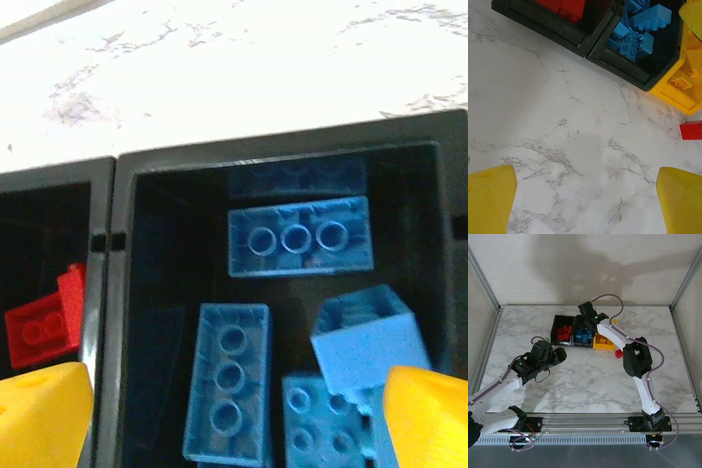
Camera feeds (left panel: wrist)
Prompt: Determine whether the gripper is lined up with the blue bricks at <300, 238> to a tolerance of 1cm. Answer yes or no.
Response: No.

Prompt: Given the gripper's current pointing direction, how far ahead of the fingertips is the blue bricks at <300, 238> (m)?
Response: ~0.090m.

